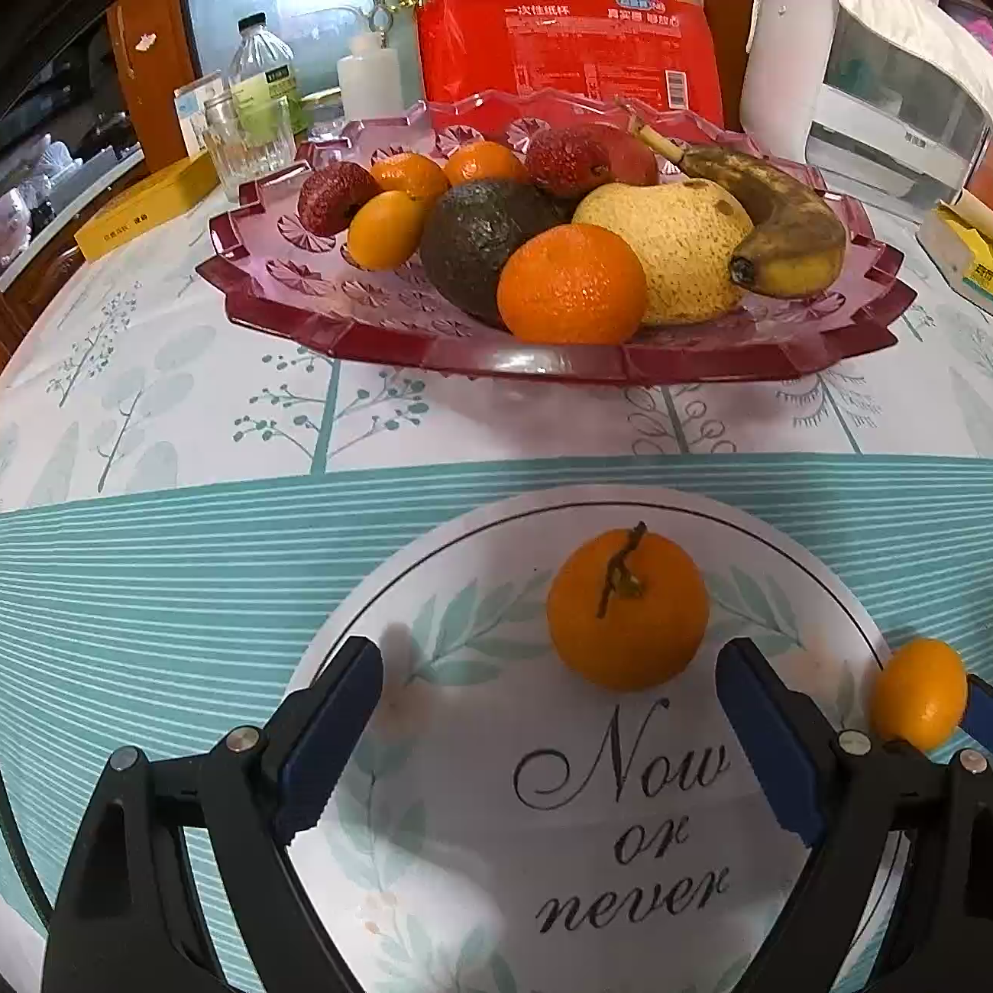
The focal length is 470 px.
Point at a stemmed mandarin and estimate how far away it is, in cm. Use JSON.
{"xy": [629, 609], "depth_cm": 9.9}
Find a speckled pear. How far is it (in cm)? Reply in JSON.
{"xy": [680, 245], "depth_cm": 12.9}
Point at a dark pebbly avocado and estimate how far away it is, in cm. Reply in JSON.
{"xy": [482, 241], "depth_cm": 14.2}
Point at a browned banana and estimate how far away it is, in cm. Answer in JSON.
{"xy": [772, 218], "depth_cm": 12.1}
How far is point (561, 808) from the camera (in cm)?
10.5
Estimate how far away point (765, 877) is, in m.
0.093
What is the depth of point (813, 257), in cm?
11.0
